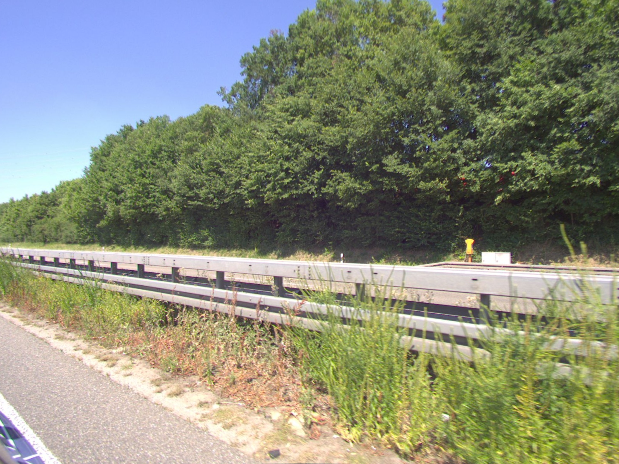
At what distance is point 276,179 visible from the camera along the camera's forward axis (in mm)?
31334

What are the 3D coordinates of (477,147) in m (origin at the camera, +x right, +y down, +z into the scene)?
(10.04, -4.89, 23.12)

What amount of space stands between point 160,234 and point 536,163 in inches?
1745

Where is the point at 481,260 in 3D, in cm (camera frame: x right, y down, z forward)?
(1048, 165, 2358)

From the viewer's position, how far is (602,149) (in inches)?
792

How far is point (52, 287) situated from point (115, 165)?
5220 cm

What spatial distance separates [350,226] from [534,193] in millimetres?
13296

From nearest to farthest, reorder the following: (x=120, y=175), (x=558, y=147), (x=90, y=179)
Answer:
(x=558, y=147)
(x=120, y=175)
(x=90, y=179)

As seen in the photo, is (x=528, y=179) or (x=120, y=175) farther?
(x=120, y=175)

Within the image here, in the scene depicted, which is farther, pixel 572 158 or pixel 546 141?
pixel 546 141

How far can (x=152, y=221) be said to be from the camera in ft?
169

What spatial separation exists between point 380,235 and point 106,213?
43241mm

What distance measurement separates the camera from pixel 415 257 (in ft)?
89.4

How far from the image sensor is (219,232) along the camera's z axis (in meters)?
42.2

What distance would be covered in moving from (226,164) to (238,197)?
3.43 metres

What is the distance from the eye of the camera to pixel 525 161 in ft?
68.0

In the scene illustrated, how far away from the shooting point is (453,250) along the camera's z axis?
26.0 metres

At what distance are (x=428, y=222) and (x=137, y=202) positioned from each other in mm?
37666

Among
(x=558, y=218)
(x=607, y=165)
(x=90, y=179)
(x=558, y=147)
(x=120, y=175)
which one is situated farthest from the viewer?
(x=90, y=179)

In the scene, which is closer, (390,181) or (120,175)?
(390,181)

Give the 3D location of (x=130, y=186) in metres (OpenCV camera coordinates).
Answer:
(-22.33, -5.45, 47.89)

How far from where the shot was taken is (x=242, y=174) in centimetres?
3587

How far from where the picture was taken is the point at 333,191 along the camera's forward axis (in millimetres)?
27725
